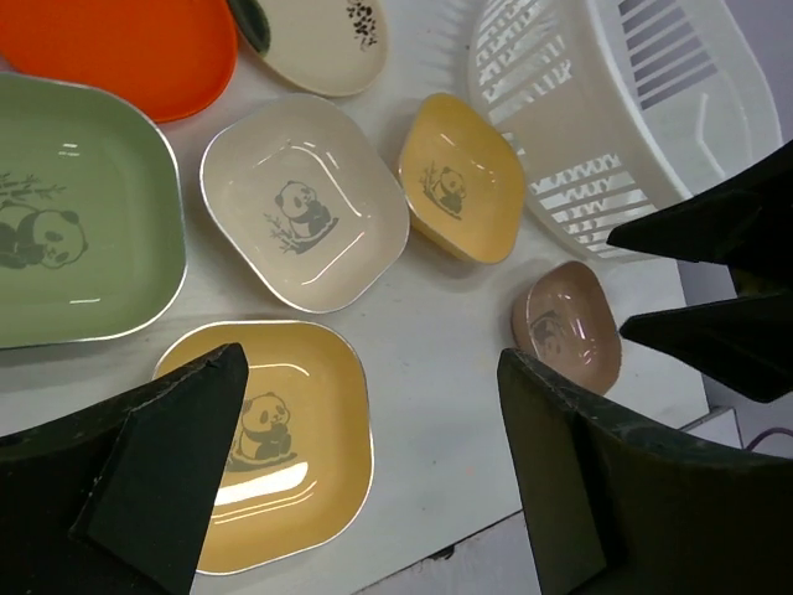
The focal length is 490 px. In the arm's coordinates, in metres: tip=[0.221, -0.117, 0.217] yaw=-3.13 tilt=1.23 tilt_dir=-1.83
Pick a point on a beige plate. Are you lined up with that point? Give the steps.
Beige plate: pixel (304, 197)
Where the gripper would land if lowered vertically: (191, 393)
Offset right in the picture ≈ 0.067 m
Offset up in the picture ≈ 0.151 m
Picture right, in the arm's axes = (cos(yaw), sin(yaw)) = (cos(-3.13), sin(-3.13)) = (-1.000, -0.012)
Picture up, in the arm's axes = (-sin(yaw), cos(yaw)) = (0.012, -1.000)
Move = offset right × picture right + offset up × picture up = 0.067 × (-1.000, -0.012) + 0.151 × (0.012, -1.000) = (-0.065, -0.152) m
New position = tip + move = (0.221, -0.117) + (-0.065, -0.152) = (0.156, -0.269) m
Distance to move = √((-0.065)² + (-0.152)²) = 0.165 m
Lined up (within 0.02 m)? 0.165 ≥ 0.02, so no
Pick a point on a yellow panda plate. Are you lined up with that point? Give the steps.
Yellow panda plate: pixel (461, 174)
Where the gripper would land if lowered vertically: (191, 393)
Offset right in the picture ≈ 0.233 m
Offset up in the picture ≈ 0.224 m
Picture right, in the arm's axes = (cos(yaw), sin(yaw)) = (cos(-3.13), sin(-3.13)) = (-1.000, -0.012)
Picture up, in the arm's axes = (-sin(yaw), cos(yaw)) = (0.012, -1.000)
Move = offset right × picture right + offset up × picture up = 0.233 × (-1.000, -0.012) + 0.224 × (0.012, -1.000) = (-0.230, -0.227) m
New position = tip + move = (0.221, -0.117) + (-0.230, -0.227) = (-0.009, -0.344) m
Distance to move = √((-0.230)² + (-0.227)²) = 0.323 m
Lined up (within 0.02 m)? 0.323 ≥ 0.02, so no
